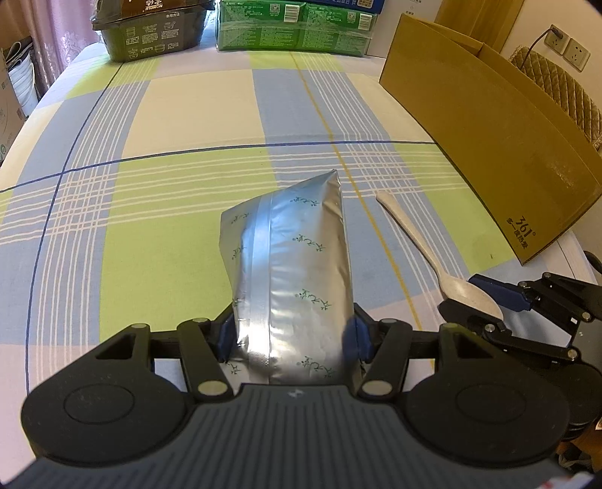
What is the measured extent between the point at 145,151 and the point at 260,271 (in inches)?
7.71

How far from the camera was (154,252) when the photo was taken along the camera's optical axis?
18.4 centimetres

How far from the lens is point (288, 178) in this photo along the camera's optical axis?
9.48 inches

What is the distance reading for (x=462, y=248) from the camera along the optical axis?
0.23 m

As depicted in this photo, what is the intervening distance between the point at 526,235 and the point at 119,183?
0.40 meters

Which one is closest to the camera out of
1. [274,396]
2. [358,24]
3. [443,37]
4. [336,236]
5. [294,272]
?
[274,396]

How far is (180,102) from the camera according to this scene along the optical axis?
0.28 meters

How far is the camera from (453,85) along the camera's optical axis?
0.25 metres

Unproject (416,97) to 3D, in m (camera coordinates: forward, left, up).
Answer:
(0.318, -0.162, 0.192)

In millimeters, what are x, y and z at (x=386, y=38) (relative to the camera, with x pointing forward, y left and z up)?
(418, -172, 388)

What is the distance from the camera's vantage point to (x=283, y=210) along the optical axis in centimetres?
15.4

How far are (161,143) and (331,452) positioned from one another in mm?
279

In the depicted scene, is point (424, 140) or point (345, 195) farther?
point (424, 140)

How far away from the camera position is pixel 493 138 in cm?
23.0

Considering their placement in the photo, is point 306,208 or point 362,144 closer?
point 306,208

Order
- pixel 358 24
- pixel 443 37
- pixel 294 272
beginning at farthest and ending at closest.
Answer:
1. pixel 358 24
2. pixel 443 37
3. pixel 294 272

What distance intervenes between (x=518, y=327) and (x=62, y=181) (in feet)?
1.50

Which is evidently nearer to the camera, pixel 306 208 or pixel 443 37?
pixel 306 208

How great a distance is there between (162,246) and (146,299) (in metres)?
0.04

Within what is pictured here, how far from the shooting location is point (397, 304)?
19.1cm

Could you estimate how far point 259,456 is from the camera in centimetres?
4.0

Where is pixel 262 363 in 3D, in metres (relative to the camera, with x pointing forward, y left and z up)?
(0.104, 0.014, -0.049)

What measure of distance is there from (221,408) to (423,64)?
0.39 meters
